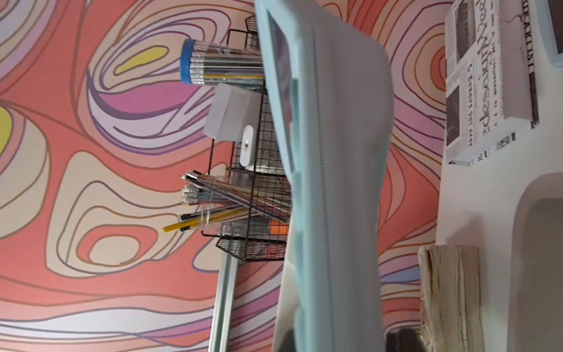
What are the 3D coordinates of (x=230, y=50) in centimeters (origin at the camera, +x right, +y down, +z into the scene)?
(-7.7, -19.0, 64.7)

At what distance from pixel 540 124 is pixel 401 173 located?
0.371 meters

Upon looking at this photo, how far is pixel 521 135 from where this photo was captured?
0.442 m

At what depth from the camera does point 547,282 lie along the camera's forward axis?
19.6 cm

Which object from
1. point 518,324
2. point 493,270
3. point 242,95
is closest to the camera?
point 518,324

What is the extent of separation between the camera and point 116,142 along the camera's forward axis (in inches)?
30.78

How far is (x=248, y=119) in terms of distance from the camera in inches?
23.10

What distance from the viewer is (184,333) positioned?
0.785 metres

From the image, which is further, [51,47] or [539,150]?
[51,47]

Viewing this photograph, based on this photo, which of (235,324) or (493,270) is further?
(235,324)

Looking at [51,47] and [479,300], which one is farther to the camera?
[51,47]

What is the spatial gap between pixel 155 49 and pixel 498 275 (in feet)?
2.217

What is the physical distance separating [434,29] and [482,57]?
310 mm

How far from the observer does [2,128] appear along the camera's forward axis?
0.787 metres

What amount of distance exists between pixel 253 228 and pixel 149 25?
0.405 meters

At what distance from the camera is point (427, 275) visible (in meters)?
0.536

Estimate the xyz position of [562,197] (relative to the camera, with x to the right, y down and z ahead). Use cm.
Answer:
(13.1, 1.0, 16.7)

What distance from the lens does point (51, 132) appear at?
78.5 cm

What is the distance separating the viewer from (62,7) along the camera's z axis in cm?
77.9

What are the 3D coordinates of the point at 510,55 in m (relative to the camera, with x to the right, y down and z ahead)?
(0.281, -0.138, 0.434)

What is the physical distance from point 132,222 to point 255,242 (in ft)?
0.784

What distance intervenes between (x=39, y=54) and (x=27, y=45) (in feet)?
0.082

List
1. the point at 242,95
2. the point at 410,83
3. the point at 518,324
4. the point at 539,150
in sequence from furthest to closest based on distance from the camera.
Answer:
1. the point at 410,83
2. the point at 242,95
3. the point at 539,150
4. the point at 518,324
